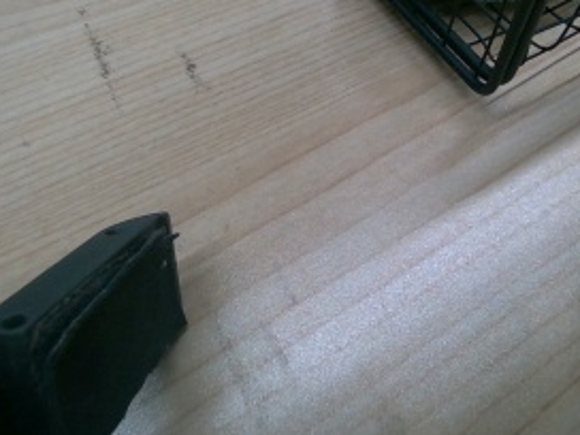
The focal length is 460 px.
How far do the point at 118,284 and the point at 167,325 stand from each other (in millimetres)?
18

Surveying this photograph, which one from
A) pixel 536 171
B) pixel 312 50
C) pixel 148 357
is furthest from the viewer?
pixel 312 50

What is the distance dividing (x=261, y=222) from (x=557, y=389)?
2.79 inches

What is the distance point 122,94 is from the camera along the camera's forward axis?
130mm

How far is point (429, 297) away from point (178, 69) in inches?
3.58

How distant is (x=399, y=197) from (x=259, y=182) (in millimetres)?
34

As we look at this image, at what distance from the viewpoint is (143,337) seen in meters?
0.08

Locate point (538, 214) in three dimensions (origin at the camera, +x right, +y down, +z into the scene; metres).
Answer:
(0.057, -0.001, 0.100)

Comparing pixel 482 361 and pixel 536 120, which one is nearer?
pixel 482 361

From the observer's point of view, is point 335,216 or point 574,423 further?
point 335,216

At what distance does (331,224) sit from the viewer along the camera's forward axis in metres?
0.11

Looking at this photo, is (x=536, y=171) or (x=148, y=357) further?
(x=536, y=171)

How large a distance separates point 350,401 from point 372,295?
0.071 ft

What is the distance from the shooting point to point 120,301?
73 mm

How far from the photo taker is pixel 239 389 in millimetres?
94

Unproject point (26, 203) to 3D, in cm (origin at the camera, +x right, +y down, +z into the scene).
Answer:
(-6.2, -0.3, 11.9)

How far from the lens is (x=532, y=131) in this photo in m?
0.11

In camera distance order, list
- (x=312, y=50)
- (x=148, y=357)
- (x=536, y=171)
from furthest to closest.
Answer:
(x=312, y=50) > (x=536, y=171) > (x=148, y=357)

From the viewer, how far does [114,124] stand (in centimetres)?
12.6

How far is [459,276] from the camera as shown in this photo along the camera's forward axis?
0.317 feet

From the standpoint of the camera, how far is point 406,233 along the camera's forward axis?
103mm

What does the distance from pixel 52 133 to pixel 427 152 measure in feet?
0.32

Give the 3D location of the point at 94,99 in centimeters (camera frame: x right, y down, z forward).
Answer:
(-5.1, -3.2, 13.1)
